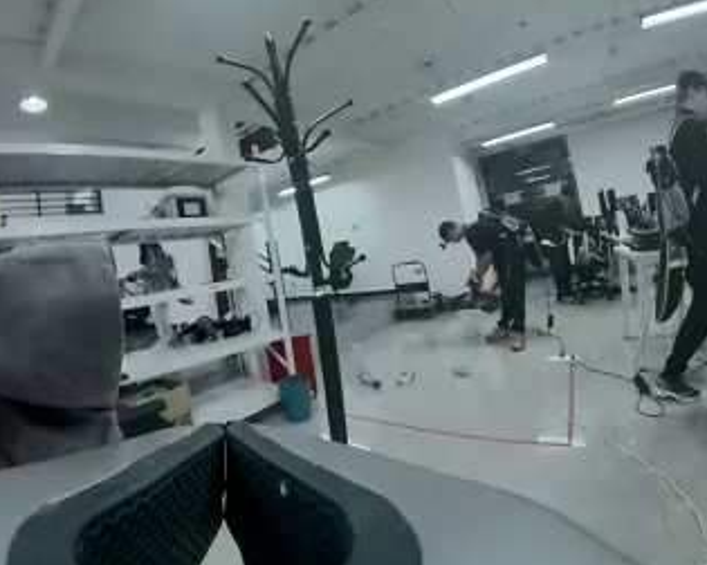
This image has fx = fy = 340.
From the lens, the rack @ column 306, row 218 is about 0.86 meters away.
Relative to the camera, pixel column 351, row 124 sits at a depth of 4.34 meters.
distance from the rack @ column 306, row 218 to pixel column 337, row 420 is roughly 0.56 meters
